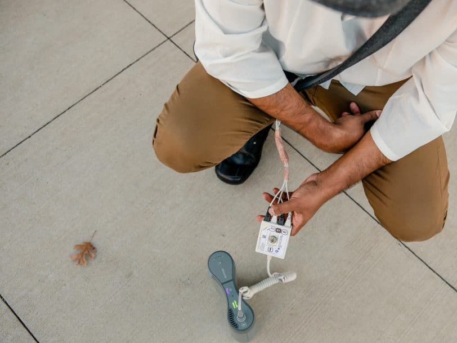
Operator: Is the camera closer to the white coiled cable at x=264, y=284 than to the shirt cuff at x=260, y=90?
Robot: no
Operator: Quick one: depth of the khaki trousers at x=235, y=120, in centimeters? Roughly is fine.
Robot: 142 cm
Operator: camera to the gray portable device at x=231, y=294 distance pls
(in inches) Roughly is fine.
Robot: 60 in
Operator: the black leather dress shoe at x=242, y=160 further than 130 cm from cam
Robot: yes
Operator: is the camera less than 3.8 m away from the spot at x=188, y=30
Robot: yes
